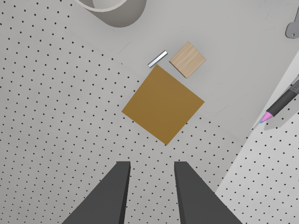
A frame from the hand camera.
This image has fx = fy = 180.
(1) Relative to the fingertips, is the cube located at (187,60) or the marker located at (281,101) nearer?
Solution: cube
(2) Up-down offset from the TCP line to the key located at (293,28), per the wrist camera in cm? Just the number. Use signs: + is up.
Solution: 4.9
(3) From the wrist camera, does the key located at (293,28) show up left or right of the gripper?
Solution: right
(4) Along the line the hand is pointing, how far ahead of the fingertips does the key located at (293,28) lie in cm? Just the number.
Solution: 22.9
